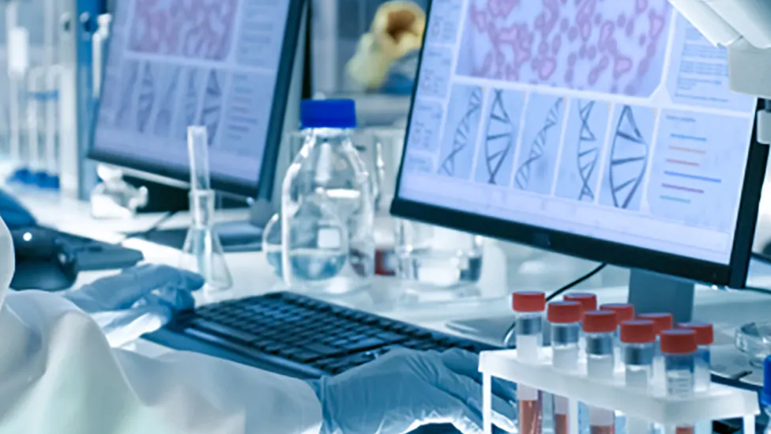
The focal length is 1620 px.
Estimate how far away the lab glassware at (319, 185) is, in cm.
176.6
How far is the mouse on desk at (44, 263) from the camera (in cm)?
169.6
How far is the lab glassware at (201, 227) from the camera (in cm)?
177.9
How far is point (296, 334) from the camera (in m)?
1.395
